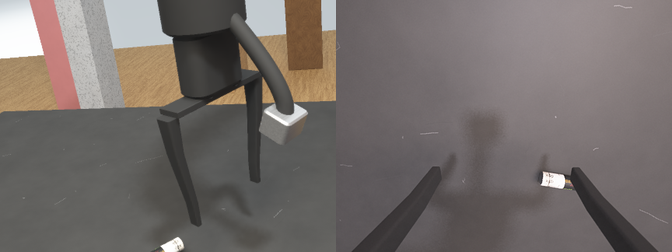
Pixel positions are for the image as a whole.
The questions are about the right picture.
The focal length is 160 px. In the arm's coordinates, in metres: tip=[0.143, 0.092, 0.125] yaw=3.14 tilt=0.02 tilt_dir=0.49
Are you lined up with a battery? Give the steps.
Battery: pixel (555, 180)
Going straight down, the gripper lands at: (506, 136)
Gap right in the image ~ 0.050 m
Gap up in the image ~ -0.042 m
Image right, in the arm's axes = (cos(yaw), sin(yaw)) = (cos(3.14), sin(3.14)) = (-1.000, 0.002)
Image up, in the arm's axes = (-sin(yaw), cos(yaw)) = (-0.002, -1.000)
Move = gap right * image right + gap up * image up = 0.050 * (-1.000, 0.002) + (-0.042) * (-0.002, -1.000) = (-0.050, 0.042) m
New position = tip + move = (0.143, 0.092) + (-0.050, 0.042) = (0.093, 0.134) m
Distance to move = sqrt((-0.050)**2 + 0.042**2) = 0.065 m
Lined up (within 0.02 m)? 0.065 >= 0.02, so no
